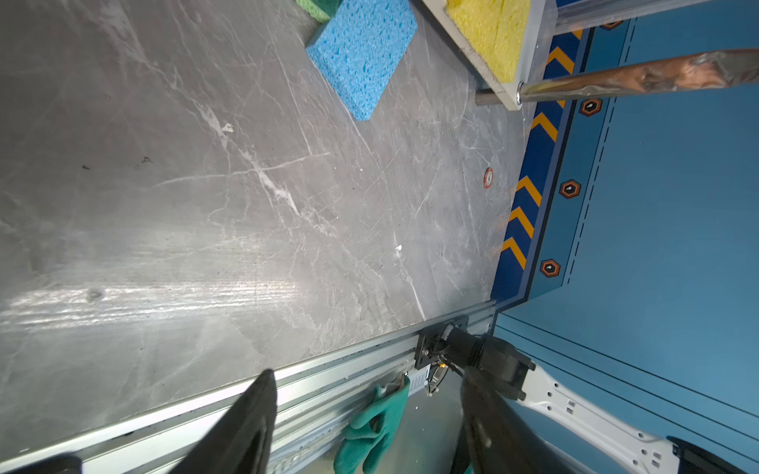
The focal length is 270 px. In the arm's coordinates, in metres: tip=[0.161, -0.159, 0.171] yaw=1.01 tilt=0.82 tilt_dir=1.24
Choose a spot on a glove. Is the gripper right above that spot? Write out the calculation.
Glove: pixel (378, 423)
Going straight down, the gripper lands at: (212, 258)
Gap right in the image ~ 0.159 m
Gap up in the image ~ -0.271 m
Image right, in the arm's axes = (cos(yaw), sin(yaw)) = (cos(1.01), sin(1.01)) = (0.532, 0.847)
Image up, in the arm's axes = (-sin(yaw), cos(yaw)) = (-0.847, 0.532)
Move = gap right * image right + gap up * image up = 0.159 * (0.532, 0.847) + (-0.271) * (-0.847, 0.532) = (0.314, -0.009) m
Goal = tip + move = (0.161, -0.159) + (0.314, -0.009) = (0.475, -0.168) m
Length of the move = sqrt(0.314**2 + (-0.009)**2) = 0.314 m
Lined up (within 0.02 m)? 0.314 >= 0.02, so no
